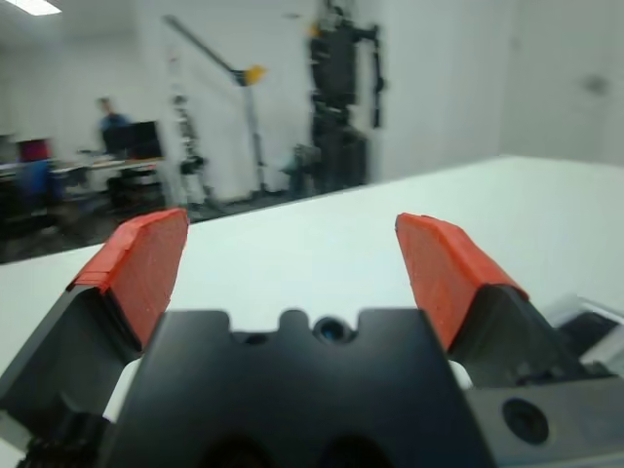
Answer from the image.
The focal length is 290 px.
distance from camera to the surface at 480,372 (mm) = 77
